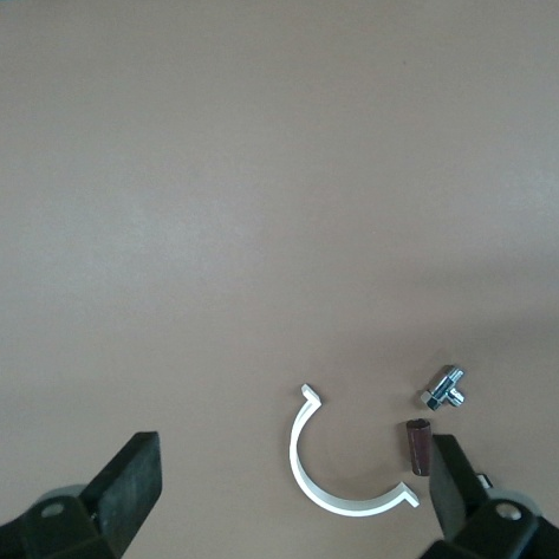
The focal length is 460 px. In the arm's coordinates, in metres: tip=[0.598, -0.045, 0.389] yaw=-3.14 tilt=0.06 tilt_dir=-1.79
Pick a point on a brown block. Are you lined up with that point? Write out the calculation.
Brown block: pixel (417, 447)
Spot straight below the gripper: (312, 327)
Error right in the picture ~ 0.124 m
Error up in the picture ~ -0.144 m
Picture right, in the arm's axes = (cos(yaw), sin(yaw)) = (cos(-3.14), sin(-3.14)) = (-1.000, -0.002)
Picture up, in the arm's axes = (-sin(yaw), cos(yaw)) = (0.002, -1.000)
Move = error right * picture right + error up * picture up = 0.124 * (-1.000, -0.002) + (-0.144) * (0.002, -1.000) = (-0.124, 0.144) m
Target = tip + move = (0.598, -0.045) + (-0.124, 0.144) = (0.474, 0.099) m
Length of the move = sqrt((-0.124)**2 + 0.144**2) = 0.190 m
Lined up (within 0.02 m)? 0.190 >= 0.02, so no
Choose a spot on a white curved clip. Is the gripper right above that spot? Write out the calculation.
White curved clip: pixel (346, 508)
Spot straight below the gripper: (312, 327)
Error right in the picture ~ 0.039 m
Error up in the picture ~ -0.223 m
Picture right, in the arm's axes = (cos(yaw), sin(yaw)) = (cos(-3.14), sin(-3.14)) = (-1.000, -0.002)
Picture up, in the arm's axes = (-sin(yaw), cos(yaw)) = (0.002, -1.000)
Move = error right * picture right + error up * picture up = 0.039 * (-1.000, -0.002) + (-0.223) * (0.002, -1.000) = (-0.039, 0.223) m
Target = tip + move = (0.598, -0.045) + (-0.039, 0.223) = (0.559, 0.178) m
Length of the move = sqrt((-0.039)**2 + 0.223**2) = 0.226 m
Lined up (within 0.02 m)? 0.226 >= 0.02, so no
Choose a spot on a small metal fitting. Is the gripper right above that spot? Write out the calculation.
Small metal fitting: pixel (446, 388)
Spot straight below the gripper: (312, 327)
Error right in the picture ~ 0.158 m
Error up in the picture ~ -0.074 m
Picture right, in the arm's axes = (cos(yaw), sin(yaw)) = (cos(-3.14), sin(-3.14)) = (-1.000, -0.002)
Picture up, in the arm's axes = (-sin(yaw), cos(yaw)) = (0.002, -1.000)
Move = error right * picture right + error up * picture up = 0.158 * (-1.000, -0.002) + (-0.074) * (0.002, -1.000) = (-0.158, 0.074) m
Target = tip + move = (0.598, -0.045) + (-0.158, 0.074) = (0.440, 0.029) m
Length of the move = sqrt((-0.158)**2 + 0.074**2) = 0.174 m
Lined up (within 0.02 m)? 0.174 >= 0.02, so no
